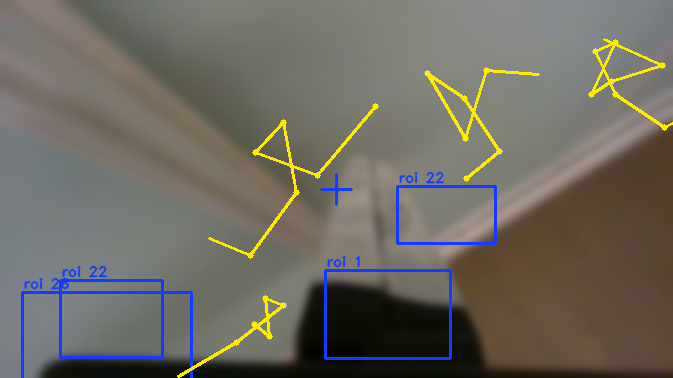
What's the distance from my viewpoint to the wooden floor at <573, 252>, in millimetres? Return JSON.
{"result_mm": 791}
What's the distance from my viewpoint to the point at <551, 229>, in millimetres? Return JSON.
{"result_mm": 825}
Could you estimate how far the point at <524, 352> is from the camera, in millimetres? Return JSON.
{"result_mm": 737}
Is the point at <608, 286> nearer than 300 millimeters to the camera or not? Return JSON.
{"result": false}
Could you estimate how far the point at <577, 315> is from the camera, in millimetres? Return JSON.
{"result_mm": 743}
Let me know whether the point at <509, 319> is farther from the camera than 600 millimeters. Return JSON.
{"result": true}
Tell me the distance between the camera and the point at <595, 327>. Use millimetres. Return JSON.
{"result_mm": 726}
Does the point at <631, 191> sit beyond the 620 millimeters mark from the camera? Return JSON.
{"result": true}
